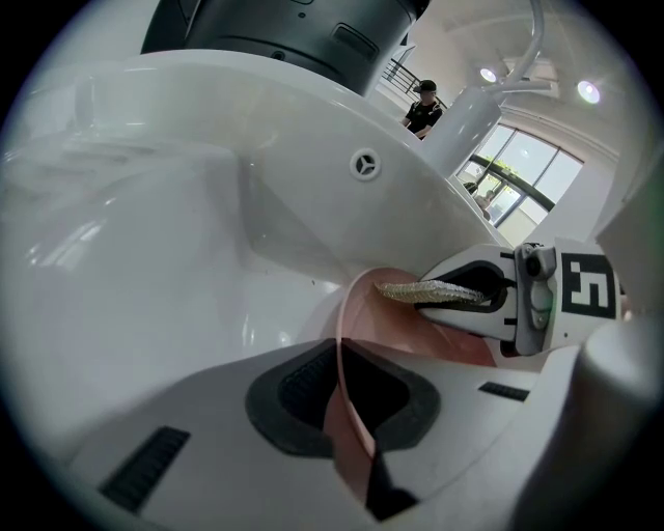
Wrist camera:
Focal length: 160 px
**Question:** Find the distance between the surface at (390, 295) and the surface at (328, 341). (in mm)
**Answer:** About 79 mm

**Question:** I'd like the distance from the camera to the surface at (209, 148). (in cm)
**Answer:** About 7.3 cm

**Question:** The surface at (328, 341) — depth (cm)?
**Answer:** About 10.6 cm

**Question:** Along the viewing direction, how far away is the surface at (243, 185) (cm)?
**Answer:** About 10.0 cm

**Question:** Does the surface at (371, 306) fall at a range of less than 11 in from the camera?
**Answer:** Yes

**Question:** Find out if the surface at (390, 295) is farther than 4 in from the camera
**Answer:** Yes

